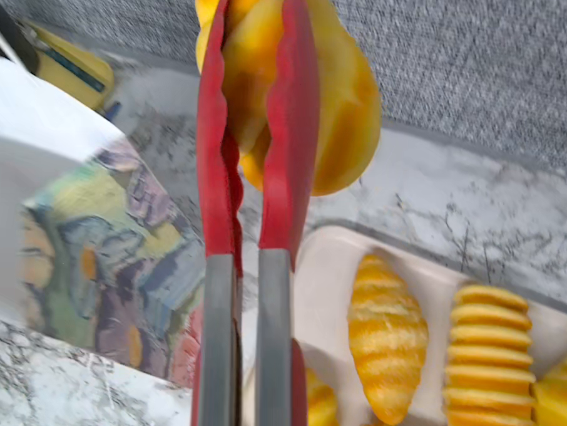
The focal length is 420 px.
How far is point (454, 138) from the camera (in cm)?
45.7
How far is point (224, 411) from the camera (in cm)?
8.7
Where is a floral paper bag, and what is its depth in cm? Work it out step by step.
Position in the image: (111, 253)
Endpoints: (107, 356), (119, 140)
Apparent size = sqrt((119 - 107)^2 + (356 - 140)^2) = 216 px
Real size: about 11.9 cm
Distance from the camera = focal length * real size / apparent size = 420 * 11.9 / 216 = 23.1 cm
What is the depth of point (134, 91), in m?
0.56
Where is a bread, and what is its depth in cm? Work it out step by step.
Position in the image: (387, 323)
Endpoints: (349, 339), (427, 339)
Apparent size = 427 - 349 = 78 px
Real size: about 6.5 cm
Distance from the camera = focal length * real size / apparent size = 420 * 6.5 / 78 = 35.0 cm
